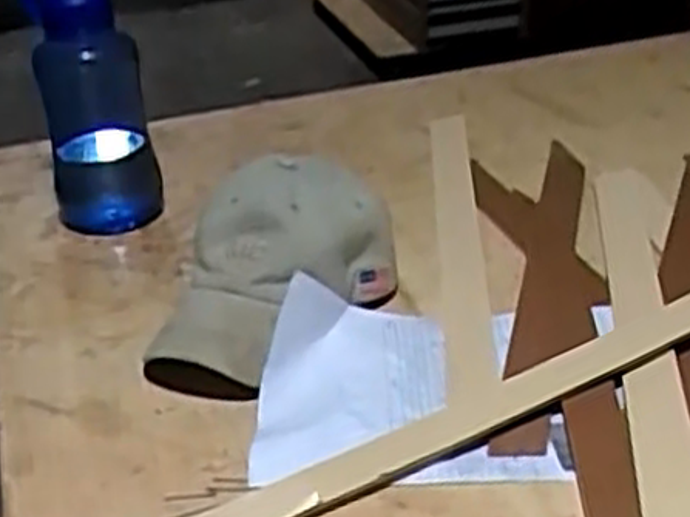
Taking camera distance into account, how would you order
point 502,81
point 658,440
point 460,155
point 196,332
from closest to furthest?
point 658,440 < point 196,332 < point 460,155 < point 502,81

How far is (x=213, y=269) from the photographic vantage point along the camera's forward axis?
0.89 m

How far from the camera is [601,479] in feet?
2.39

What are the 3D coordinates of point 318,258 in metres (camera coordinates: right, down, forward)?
(-0.021, 0.000, 0.862)

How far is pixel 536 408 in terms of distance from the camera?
30.92 inches

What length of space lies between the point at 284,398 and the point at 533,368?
19.0 cm

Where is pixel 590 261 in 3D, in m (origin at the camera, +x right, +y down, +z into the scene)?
(0.217, 0.003, 0.976)

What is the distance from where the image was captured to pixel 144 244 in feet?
3.47

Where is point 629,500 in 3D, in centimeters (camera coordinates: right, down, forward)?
(18.1, 15.5, 70.0)

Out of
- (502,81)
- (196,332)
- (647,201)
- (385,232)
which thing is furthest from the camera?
(502,81)

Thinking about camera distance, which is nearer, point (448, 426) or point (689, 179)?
point (448, 426)

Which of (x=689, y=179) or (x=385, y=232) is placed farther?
(x=689, y=179)

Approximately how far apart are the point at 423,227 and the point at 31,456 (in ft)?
1.54

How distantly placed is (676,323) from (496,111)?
498 mm

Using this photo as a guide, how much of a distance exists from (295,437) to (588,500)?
206 millimetres

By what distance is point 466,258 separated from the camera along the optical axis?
3.293 ft

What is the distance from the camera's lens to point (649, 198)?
1062 millimetres

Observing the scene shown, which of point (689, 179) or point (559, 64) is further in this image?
point (559, 64)

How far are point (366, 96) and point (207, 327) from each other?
59.3 cm

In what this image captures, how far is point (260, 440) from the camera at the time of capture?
77.9 centimetres

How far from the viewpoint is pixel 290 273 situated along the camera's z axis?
0.85 metres

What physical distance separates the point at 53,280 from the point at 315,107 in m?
0.43

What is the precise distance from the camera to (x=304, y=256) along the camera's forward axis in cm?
85.9
